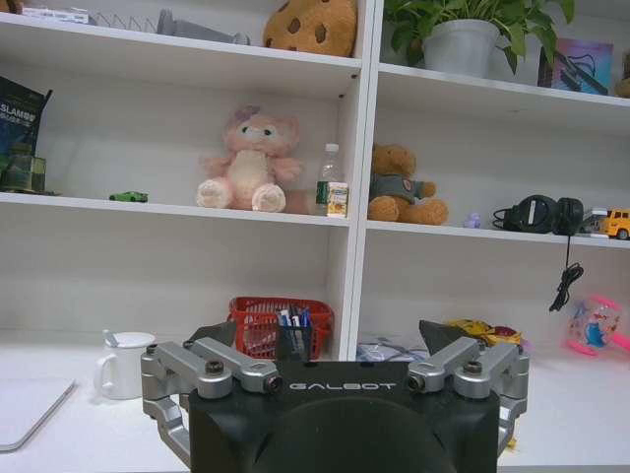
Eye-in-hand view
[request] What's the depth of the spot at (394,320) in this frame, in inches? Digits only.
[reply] 44.4
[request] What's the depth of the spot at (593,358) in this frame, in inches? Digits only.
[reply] 43.4
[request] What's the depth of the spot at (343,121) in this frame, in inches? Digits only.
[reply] 38.8
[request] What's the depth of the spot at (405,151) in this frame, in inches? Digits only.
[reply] 39.2
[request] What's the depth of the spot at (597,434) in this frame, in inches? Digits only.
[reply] 26.2
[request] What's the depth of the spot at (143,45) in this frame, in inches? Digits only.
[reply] 31.1
